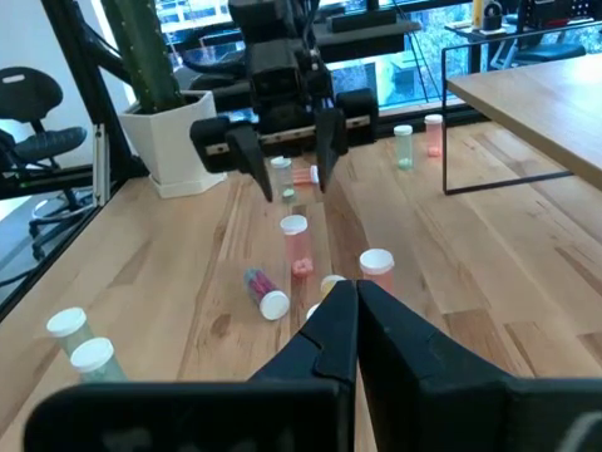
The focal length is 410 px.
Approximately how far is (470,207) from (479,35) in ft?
7.628

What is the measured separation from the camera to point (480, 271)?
38.2cm

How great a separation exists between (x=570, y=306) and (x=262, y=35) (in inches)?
14.30

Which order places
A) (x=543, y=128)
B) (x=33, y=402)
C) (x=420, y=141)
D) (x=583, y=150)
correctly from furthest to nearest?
(x=420, y=141) > (x=33, y=402) > (x=543, y=128) > (x=583, y=150)

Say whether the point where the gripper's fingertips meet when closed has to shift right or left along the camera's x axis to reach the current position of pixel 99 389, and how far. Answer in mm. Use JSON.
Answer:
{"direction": "left", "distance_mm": 34}

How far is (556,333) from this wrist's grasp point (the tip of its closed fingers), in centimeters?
27.5

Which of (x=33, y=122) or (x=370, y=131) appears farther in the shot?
(x=33, y=122)

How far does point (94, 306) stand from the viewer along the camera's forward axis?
1.452 feet

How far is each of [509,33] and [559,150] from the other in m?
2.403

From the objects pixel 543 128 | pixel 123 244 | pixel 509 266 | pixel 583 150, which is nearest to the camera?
pixel 583 150

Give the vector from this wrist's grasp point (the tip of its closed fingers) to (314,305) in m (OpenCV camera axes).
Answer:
(-0.003, 0.056, 0.274)

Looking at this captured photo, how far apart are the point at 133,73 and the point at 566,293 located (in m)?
0.601

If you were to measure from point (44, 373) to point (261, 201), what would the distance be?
0.330 metres

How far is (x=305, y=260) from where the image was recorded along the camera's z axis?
422 millimetres

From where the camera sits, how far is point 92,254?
54.7cm

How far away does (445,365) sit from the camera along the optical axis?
0.061 meters

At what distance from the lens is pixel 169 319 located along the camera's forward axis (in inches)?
15.88

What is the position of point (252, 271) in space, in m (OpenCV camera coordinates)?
(-0.048, 0.047, 0.419)

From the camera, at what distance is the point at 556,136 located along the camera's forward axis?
0.874 ft

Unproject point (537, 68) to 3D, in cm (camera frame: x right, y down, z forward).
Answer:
(25.8, -17.2, 42.9)

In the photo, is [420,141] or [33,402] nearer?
[33,402]

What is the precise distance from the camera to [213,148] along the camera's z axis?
39.4cm

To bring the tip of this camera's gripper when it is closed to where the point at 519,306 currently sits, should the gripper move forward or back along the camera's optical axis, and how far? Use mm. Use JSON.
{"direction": "forward", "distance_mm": 225}

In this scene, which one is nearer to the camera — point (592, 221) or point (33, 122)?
point (592, 221)

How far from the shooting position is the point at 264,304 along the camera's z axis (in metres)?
0.372

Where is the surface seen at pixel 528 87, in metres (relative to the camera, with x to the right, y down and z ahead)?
(0.217, -0.132, 0.375)

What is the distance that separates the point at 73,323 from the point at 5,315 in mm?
201
